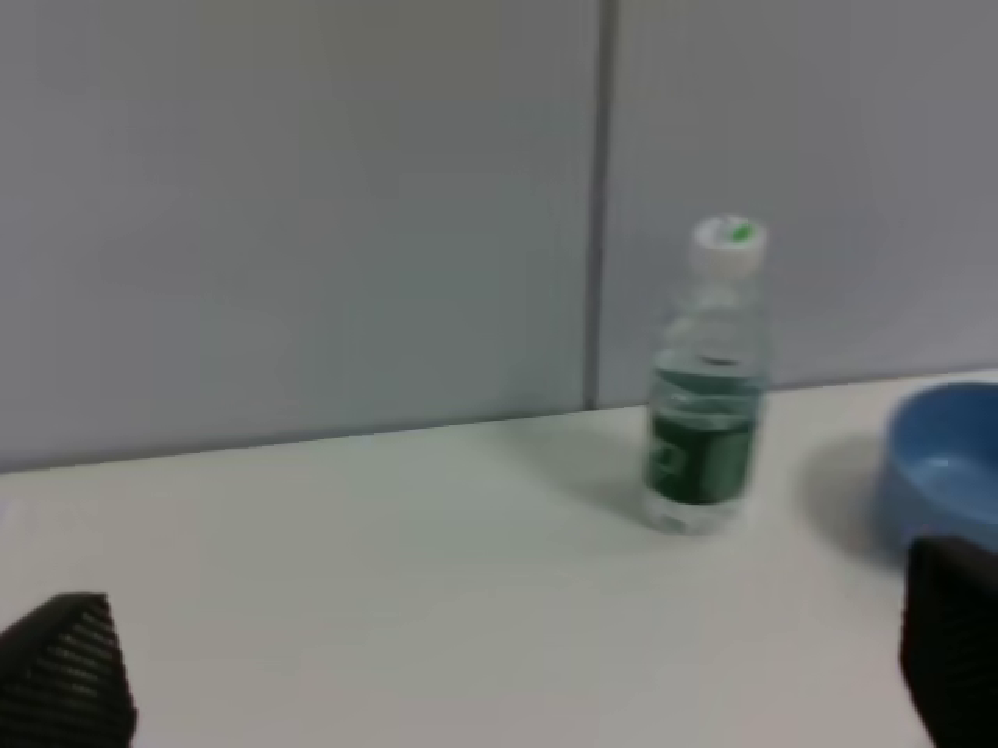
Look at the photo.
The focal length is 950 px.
> Am I right that the bottle is wider than 2.7 inches?
[A] Yes
[B] No
B
> What size is the bottle along its longest edge?
[A] 12.0 inches
[B] 6.5 inches
B
> Quick one: depth of the bottle?
[A] 32.7 inches
[B] 18.0 inches
B
